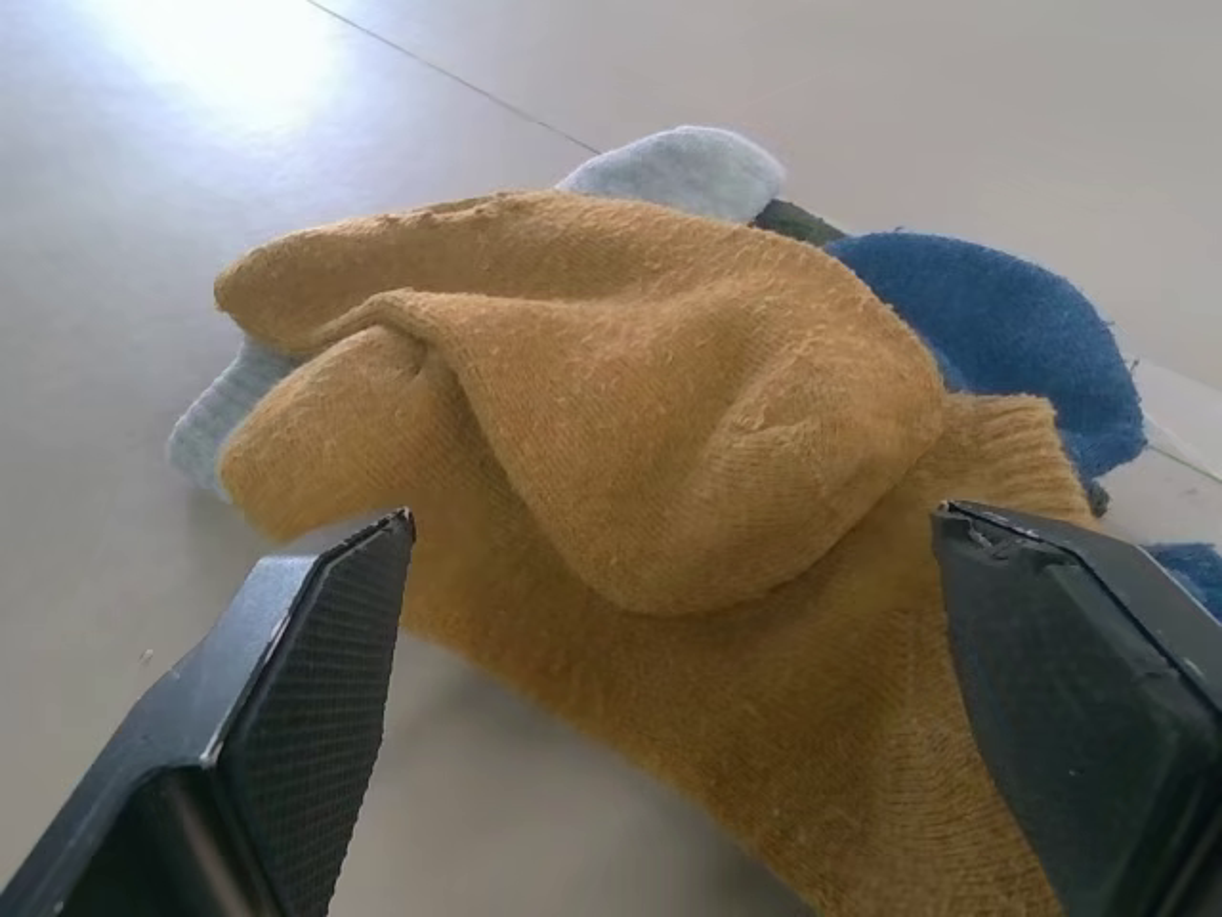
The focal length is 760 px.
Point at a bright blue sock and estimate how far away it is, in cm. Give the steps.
Pixel: (993, 318)
Endpoints: (871, 233), (1145, 432)
Size in the image = √((1145 - 871)² + (432 - 233)²) = 339 px
Actual size ≈ 6.7 cm
Depth = focal length · actual size / size in the image = 760 · 6.7 / 339 = 15.0 cm
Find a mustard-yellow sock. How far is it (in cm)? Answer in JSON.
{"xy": [650, 459], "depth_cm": 11.7}
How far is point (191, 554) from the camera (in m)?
0.164
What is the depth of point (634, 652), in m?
0.117
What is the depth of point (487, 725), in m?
0.127
